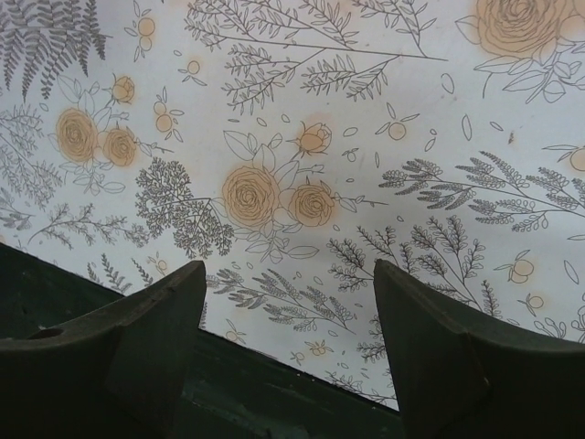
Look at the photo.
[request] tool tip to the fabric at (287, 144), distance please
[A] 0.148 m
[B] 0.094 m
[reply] B
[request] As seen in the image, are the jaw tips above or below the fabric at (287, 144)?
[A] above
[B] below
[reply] B
